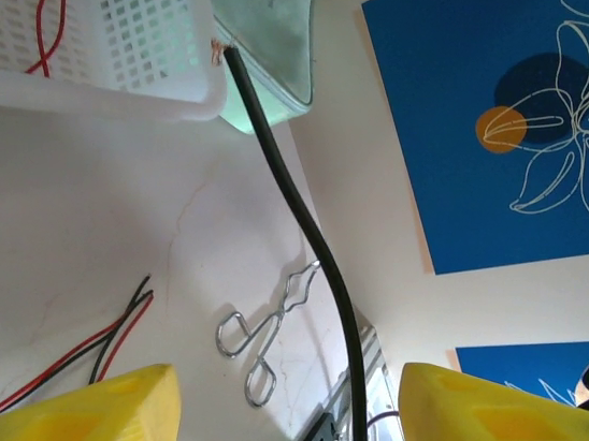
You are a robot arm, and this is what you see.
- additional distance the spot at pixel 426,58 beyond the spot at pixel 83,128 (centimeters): 25.5
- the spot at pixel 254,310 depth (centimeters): 46.9
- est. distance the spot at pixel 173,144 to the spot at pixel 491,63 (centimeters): 42.0
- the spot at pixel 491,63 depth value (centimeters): 55.5
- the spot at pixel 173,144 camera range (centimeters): 41.5
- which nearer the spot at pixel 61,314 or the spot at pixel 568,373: spot at pixel 61,314
